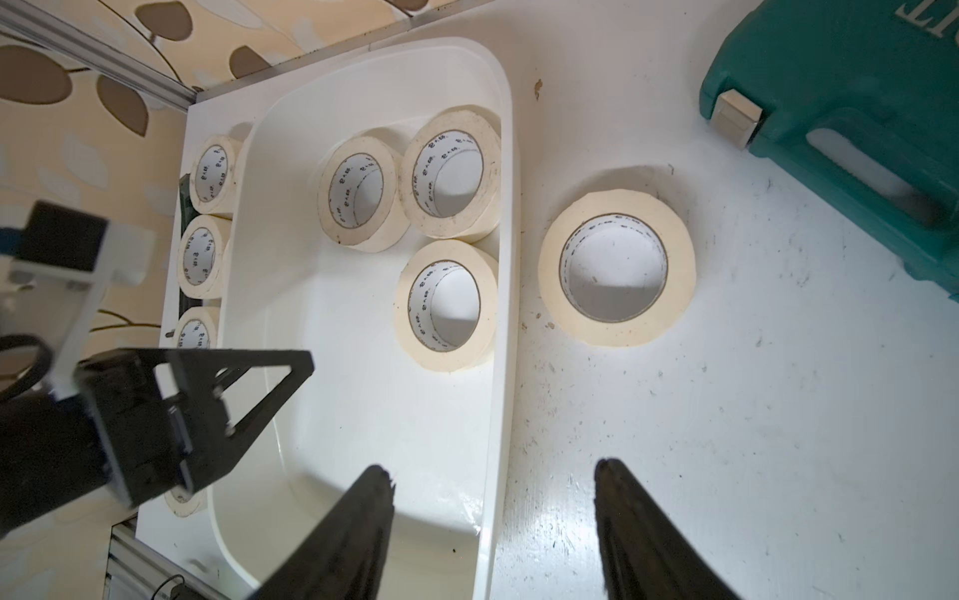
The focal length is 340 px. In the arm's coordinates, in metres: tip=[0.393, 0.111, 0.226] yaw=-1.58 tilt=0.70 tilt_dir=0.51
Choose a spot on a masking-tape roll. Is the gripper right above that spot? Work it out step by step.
Masking-tape roll: at (624, 209)
Where the gripper would land: (586, 391)
Offset right in the picture ≈ 0.037 m
Offset up in the picture ≈ 0.134 m
Picture right, in the arm's axes = (cos(yaw), sin(yaw)) = (cos(-1.58), sin(-1.58)) = (-0.009, -1.000)
Picture up, in the arm's axes = (-sin(yaw), cos(yaw)) = (1.000, -0.009)
Move = offset right * picture right + offset up * picture up = 0.037 * (-0.009, -1.000) + 0.134 * (1.000, -0.009) = (0.134, -0.038) m
Goal = tip + move = (0.393, 0.111) + (0.134, -0.038) = (0.527, 0.073) m
Length of the move = sqrt(0.134^2 + (-0.038)^2) = 0.139 m
Lined up (within 0.02 m)? 0.139 >= 0.02, so no
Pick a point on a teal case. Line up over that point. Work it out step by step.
Teal case: at (850, 67)
Where the gripper would land: (586, 391)
Offset right in the picture ≈ 0.164 m
Offset up in the picture ≈ 0.192 m
Picture right, in the arm's axes = (cos(yaw), sin(yaw)) = (cos(-1.58), sin(-1.58)) = (-0.009, -1.000)
Picture up, in the arm's axes = (-sin(yaw), cos(yaw)) = (1.000, -0.009)
Move = offset right * picture right + offset up * picture up = 0.164 * (-0.009, -1.000) + 0.192 * (1.000, -0.009) = (0.191, -0.166) m
Goal = tip + move = (0.393, 0.111) + (0.191, -0.166) = (0.584, -0.055) m
Length of the move = sqrt(0.191^2 + (-0.166)^2) = 0.253 m
Lined up to begin with (within 0.02 m)? 0.253 >= 0.02, so no
